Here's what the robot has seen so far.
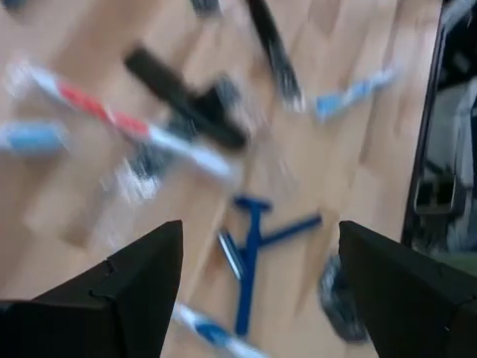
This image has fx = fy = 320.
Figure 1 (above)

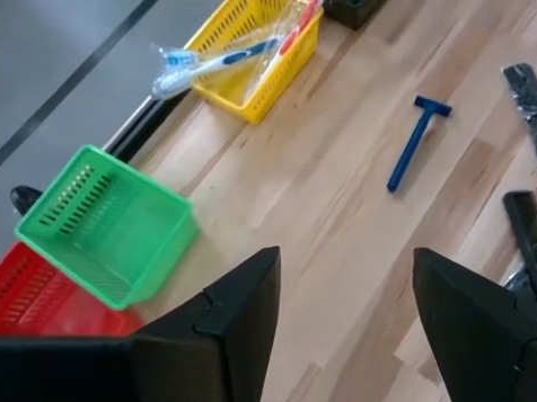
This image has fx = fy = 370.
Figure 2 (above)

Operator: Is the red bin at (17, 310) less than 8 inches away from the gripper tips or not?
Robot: No.
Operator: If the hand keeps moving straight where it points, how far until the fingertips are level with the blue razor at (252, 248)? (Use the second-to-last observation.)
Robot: Approx. 5.6 inches.
